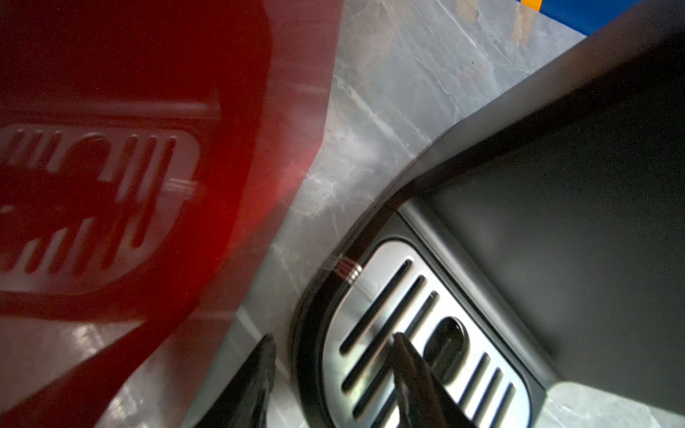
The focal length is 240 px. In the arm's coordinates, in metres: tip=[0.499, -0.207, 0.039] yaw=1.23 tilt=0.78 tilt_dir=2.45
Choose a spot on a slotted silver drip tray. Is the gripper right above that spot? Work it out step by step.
Slotted silver drip tray: at (398, 297)
Spot straight below the gripper: (333, 344)
Error right in the image: about 0.030 m
Error up in the image: about 0.016 m
Image right, in the arm's axes = (cos(yaw), sin(yaw)) = (cos(1.23), sin(1.23)) = (0.334, 0.942)
Image up, in the arm's axes = (-sin(yaw), cos(yaw)) = (-0.942, 0.334)
Move = error right * image right + error up * image up = 0.030 * (0.334, 0.942) + 0.016 * (-0.942, 0.334) = (-0.005, 0.034) m
Target = tip + move = (0.499, -0.207) + (-0.005, 0.034) = (0.494, -0.173) m
Length of the move = sqrt((-0.005)^2 + 0.034^2) = 0.034 m
Lined up (within 0.02 m)? 0.034 >= 0.02, so no
